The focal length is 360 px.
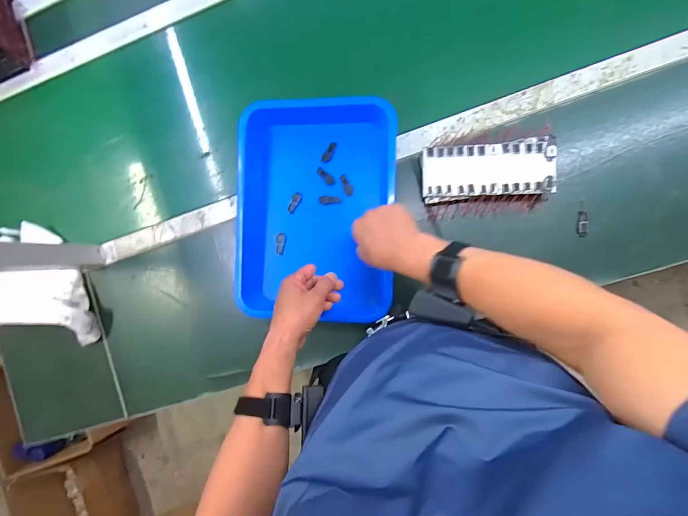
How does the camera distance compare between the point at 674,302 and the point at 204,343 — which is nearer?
the point at 204,343

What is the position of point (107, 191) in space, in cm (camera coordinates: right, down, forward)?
(-57.4, -16.1, 86.7)

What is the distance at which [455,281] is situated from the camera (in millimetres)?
405

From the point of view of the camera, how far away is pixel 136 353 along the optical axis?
67.4cm

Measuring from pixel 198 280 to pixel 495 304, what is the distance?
53.0cm

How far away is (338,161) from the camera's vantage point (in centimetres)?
62.7

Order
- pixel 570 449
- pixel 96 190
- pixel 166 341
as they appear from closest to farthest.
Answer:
pixel 570 449 → pixel 166 341 → pixel 96 190

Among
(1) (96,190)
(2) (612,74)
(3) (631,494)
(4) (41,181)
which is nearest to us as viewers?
(3) (631,494)

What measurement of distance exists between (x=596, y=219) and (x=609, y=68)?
0.23m

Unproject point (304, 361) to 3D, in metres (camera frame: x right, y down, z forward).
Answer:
(-0.068, 0.181, 0.622)

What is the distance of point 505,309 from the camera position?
36.2cm

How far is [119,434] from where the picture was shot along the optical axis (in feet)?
4.42

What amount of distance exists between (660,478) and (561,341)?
15.3cm

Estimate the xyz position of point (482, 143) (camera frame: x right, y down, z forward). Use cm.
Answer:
(22.4, -18.4, 57.5)

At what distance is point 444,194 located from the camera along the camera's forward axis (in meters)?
0.58

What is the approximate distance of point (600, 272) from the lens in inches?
22.76

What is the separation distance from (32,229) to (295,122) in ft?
1.81

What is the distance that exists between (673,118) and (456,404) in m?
0.60

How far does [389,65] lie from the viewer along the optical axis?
0.89 m

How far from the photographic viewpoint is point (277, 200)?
0.64 m

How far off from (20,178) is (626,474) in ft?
3.38

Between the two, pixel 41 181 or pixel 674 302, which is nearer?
pixel 41 181

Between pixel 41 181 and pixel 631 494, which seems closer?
pixel 631 494
